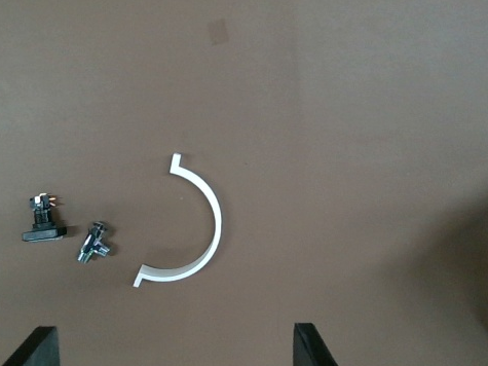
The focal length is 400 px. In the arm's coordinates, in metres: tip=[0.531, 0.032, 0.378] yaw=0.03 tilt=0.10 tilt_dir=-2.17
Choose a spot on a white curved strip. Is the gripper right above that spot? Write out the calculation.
White curved strip: pixel (216, 226)
Where the gripper would land: (212, 181)
Offset right in the image ≈ 0.004 m
Offset up in the image ≈ -0.060 m
Image right, in the arm's axes = (cos(yaw), sin(yaw)) = (cos(0.03), sin(0.03)) = (1.000, 0.030)
Image up, in the arm's axes = (-sin(yaw), cos(yaw)) = (-0.030, 1.000)
Move = offset right × image right + offset up × image up = 0.004 × (1.000, 0.030) + (-0.060) × (-0.030, 1.000) = (0.006, -0.060) m
Goal = tip + move = (0.531, 0.032) + (0.006, -0.060) = (0.537, -0.028) m
Distance to move = √(0.006² + (-0.060)²) = 0.060 m
Lined up (within 0.02 m)? 0.060 ≥ 0.02, so no
